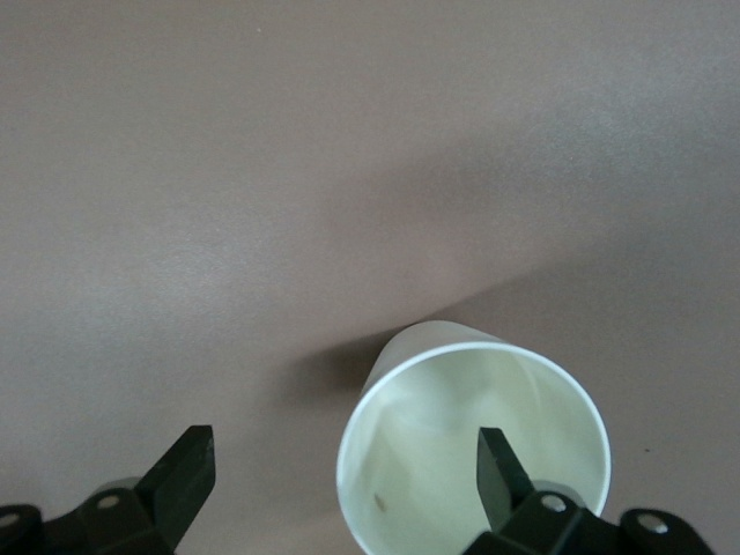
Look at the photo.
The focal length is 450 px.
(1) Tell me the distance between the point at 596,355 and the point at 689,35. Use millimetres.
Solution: roughly 144 millimetres
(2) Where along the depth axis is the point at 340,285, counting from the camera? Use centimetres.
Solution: roughly 20.3 centimetres
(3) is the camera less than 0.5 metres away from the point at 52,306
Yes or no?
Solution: yes
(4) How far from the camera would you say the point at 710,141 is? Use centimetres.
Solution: roughly 19.6 centimetres
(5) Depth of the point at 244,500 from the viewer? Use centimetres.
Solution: roughly 21.5 centimetres
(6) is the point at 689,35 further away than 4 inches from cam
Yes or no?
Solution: yes
